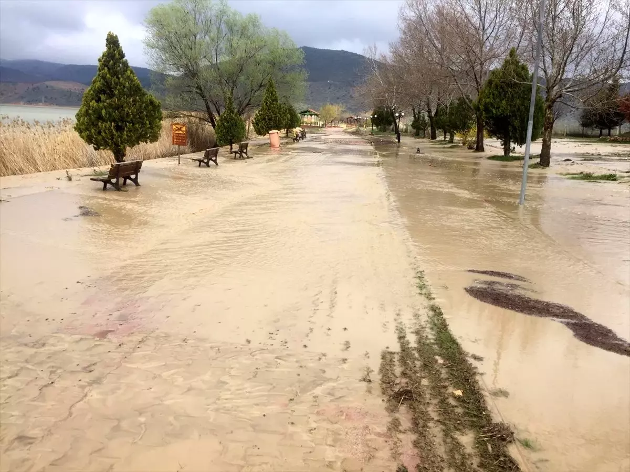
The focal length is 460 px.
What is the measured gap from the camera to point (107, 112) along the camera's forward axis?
13461mm

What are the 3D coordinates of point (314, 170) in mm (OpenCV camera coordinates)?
(-29, -2445, 17312)

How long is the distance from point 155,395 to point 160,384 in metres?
0.13

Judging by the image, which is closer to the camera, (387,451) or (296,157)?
(387,451)

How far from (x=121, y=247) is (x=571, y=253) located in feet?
21.9

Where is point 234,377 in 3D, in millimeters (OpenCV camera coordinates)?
(-591, 1044, 3414)

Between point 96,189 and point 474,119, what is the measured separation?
2752 centimetres

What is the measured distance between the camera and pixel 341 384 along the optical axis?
3.34 m

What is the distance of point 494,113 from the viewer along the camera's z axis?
72.1ft

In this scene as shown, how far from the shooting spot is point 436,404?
121 inches

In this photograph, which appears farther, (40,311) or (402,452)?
(40,311)

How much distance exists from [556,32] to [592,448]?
19.0m

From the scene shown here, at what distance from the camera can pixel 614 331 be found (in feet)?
14.2

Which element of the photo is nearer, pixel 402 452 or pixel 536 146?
pixel 402 452

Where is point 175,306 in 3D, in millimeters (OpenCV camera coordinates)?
(-1416, 715, 4684)

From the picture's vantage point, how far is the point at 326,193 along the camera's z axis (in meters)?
11.9

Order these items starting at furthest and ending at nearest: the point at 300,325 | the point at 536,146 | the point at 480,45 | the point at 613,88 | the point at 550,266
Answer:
the point at 536,146 → the point at 480,45 → the point at 613,88 → the point at 550,266 → the point at 300,325

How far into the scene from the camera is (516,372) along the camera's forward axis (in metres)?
3.53

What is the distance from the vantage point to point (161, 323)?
4297mm

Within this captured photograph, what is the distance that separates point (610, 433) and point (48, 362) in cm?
397

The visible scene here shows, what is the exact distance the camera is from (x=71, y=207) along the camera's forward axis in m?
9.17

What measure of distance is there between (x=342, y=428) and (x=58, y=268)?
176 inches

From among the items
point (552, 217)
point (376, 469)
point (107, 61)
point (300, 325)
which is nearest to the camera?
point (376, 469)
